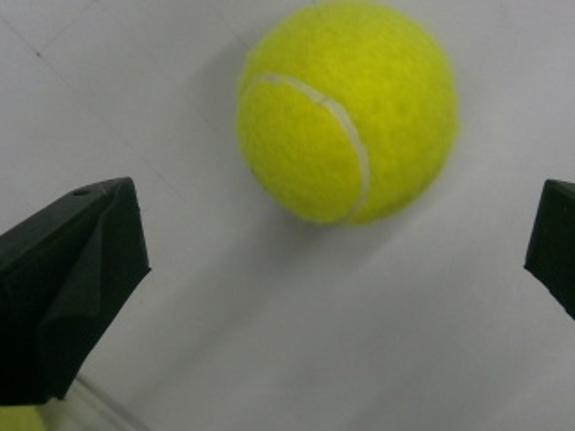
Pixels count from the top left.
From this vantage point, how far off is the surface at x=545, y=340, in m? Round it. 0.17 metres from the camera.
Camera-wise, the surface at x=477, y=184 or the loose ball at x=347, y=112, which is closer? Pretty sure it's the loose ball at x=347, y=112.
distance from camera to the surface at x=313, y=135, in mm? Approximately 92 millimetres.
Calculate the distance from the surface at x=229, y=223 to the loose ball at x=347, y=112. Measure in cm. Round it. 9 centimetres
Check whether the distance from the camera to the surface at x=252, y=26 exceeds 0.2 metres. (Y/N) N.
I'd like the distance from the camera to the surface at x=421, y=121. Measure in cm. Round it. 9 centimetres from the camera.
